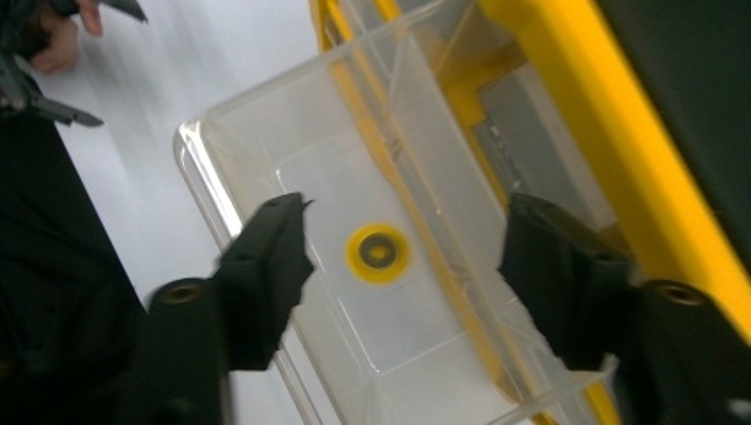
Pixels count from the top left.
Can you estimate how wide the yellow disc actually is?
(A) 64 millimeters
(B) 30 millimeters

A

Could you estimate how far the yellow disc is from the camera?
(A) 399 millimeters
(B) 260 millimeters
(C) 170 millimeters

A

